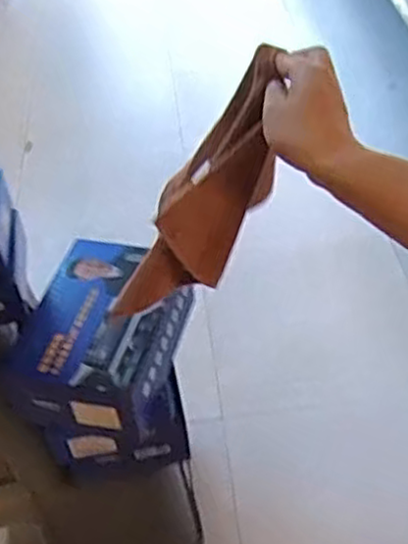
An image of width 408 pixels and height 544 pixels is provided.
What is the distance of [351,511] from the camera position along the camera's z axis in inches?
68.30

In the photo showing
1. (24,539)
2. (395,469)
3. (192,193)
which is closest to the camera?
(192,193)

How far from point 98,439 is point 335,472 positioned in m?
0.863

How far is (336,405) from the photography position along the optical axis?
1.821 metres

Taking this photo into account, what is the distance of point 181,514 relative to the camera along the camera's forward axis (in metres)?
1.398

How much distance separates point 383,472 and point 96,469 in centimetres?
84.4

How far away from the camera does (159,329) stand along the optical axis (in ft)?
3.650

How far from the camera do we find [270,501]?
1729mm

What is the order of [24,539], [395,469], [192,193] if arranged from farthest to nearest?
[395,469], [24,539], [192,193]

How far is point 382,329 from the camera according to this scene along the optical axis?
1.845m

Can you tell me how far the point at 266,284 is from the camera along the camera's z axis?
1846 millimetres

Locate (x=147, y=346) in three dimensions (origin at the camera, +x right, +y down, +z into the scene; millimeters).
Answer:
(-85, 113, 1088)

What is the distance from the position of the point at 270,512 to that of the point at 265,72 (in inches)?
51.21

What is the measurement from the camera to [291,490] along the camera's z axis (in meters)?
1.750

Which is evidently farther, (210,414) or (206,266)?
(210,414)

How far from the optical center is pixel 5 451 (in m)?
1.177

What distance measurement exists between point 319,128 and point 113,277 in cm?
64.6

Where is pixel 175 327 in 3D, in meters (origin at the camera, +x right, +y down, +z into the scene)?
(-0.046, 0.089, 1.139)

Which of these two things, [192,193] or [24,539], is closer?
[192,193]

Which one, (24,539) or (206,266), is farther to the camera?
(24,539)

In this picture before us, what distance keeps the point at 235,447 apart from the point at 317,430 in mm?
215

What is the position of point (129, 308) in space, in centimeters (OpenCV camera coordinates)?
(-8.9, 4.4, 85.7)

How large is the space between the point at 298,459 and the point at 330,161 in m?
1.339
